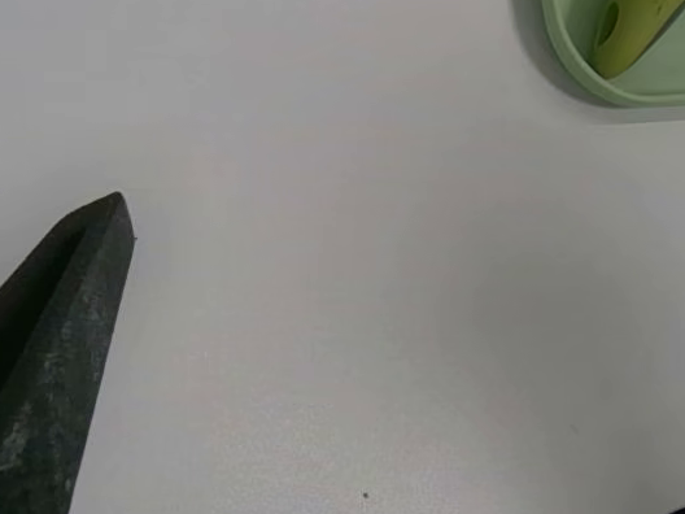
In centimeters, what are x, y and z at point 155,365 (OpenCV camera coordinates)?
(-5.5, 3.2, 25.1)

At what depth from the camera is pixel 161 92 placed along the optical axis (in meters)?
0.264

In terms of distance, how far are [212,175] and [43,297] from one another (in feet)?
0.556

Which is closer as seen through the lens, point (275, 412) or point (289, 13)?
point (275, 412)

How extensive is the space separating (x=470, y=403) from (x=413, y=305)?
3.7 centimetres

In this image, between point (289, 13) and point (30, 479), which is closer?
point (30, 479)

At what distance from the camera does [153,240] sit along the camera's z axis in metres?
0.256

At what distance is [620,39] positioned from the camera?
28.6cm

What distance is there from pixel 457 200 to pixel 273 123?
0.067 metres

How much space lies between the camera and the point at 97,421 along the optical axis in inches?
9.62

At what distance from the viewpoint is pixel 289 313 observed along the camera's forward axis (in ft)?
0.865

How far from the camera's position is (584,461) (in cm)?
28.2

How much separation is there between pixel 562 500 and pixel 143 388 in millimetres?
142

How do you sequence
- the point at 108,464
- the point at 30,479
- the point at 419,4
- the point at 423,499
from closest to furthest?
the point at 30,479, the point at 108,464, the point at 423,499, the point at 419,4

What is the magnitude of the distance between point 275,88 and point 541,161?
0.097m

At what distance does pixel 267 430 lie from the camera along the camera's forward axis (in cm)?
25.6

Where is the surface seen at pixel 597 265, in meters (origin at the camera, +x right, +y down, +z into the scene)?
(0.091, 0.003, 0.295)

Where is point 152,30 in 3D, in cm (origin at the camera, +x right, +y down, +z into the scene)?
(-6.0, -7.2, 26.6)

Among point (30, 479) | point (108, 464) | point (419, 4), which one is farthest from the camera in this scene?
point (419, 4)

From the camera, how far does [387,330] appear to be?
27.1 cm

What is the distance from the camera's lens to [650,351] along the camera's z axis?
11.64 inches
